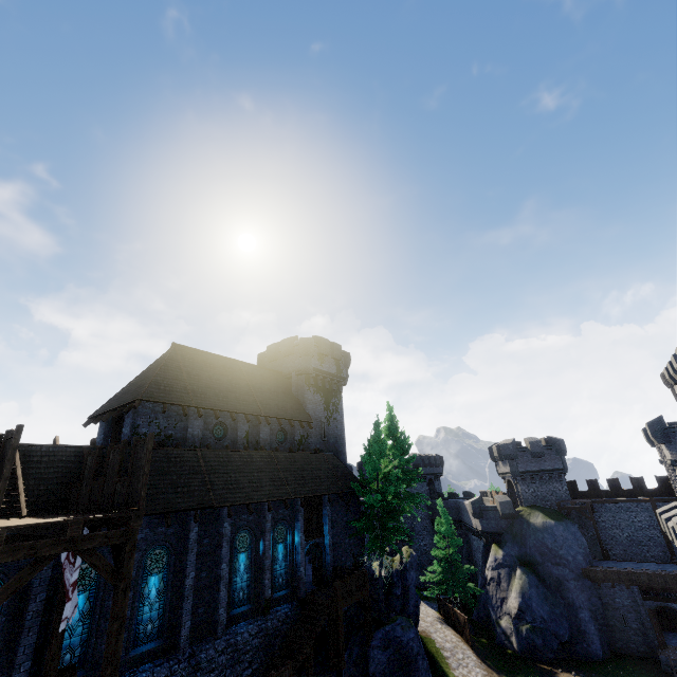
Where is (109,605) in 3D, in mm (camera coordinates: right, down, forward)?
(-9562, 11152, 14133)

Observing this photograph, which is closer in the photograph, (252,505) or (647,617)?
(252,505)

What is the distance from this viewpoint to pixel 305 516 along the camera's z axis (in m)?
24.0

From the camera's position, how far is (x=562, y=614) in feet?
94.8

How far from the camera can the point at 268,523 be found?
20.9 metres

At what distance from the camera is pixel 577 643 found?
27.7 m

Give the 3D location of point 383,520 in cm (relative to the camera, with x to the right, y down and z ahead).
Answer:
(328, 1332, 2472)

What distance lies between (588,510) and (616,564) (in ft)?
14.9

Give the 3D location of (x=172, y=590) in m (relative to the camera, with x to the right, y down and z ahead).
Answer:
(-7.84, 11.95, 16.03)

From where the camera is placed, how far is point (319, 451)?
31.0m

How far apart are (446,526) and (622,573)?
48.2 ft

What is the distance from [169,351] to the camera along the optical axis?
82.7 ft

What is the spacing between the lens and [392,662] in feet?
67.5

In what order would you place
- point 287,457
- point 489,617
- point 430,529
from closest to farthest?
1. point 287,457
2. point 489,617
3. point 430,529

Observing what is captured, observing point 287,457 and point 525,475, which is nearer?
point 287,457

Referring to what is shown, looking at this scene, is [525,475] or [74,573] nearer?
[74,573]

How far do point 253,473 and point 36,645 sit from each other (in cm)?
1157

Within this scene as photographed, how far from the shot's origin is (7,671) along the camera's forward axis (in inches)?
454

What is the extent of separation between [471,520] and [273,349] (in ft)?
107

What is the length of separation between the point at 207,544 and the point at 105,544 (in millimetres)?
10652

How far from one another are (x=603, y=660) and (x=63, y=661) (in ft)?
121

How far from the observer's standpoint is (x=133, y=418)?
2023 centimetres

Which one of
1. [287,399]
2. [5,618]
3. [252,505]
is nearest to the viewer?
[5,618]
